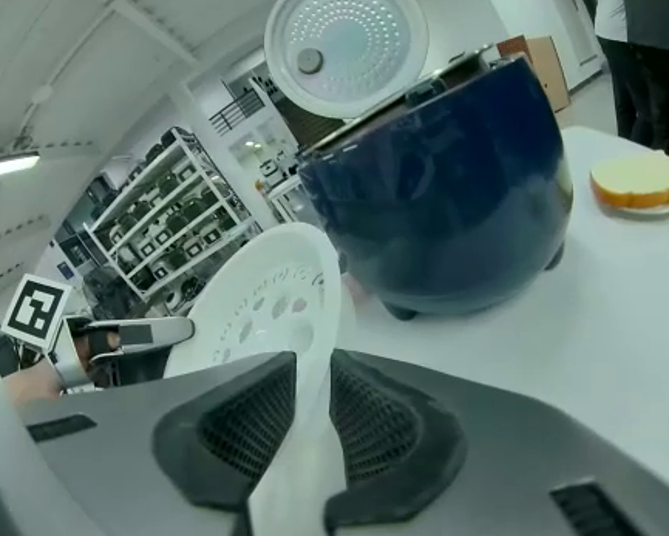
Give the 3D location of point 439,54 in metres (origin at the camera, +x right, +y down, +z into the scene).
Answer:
(1.648, -3.072, 2.479)

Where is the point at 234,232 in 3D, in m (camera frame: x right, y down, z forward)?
(-1.125, -0.383, 2.449)

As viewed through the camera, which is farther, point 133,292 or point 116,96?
point 133,292

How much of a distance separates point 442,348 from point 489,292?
0.079 meters

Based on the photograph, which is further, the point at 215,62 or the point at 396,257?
the point at 215,62

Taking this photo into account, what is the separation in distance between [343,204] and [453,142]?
0.095 meters

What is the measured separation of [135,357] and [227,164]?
3.008 m

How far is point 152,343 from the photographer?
0.180 metres

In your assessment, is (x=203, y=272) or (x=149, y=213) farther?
(x=203, y=272)

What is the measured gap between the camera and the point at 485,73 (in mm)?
98

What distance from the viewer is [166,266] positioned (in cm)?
276.1

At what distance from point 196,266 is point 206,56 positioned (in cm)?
287.4

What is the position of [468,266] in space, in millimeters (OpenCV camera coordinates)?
(104, 1, 171)

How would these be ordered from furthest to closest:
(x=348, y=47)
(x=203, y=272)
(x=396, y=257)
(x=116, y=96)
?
(x=203, y=272) > (x=116, y=96) > (x=348, y=47) > (x=396, y=257)

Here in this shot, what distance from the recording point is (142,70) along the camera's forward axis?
1555 mm

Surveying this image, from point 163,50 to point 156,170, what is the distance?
143.3 centimetres

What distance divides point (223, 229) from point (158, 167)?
1.116 metres

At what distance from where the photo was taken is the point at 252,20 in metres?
1.796

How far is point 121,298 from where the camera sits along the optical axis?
8.719 feet

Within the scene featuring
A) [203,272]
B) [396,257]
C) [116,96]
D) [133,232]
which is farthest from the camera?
[203,272]

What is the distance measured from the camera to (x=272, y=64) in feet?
0.956

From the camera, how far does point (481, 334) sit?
0.219 m

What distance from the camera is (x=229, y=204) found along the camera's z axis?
7.978 ft
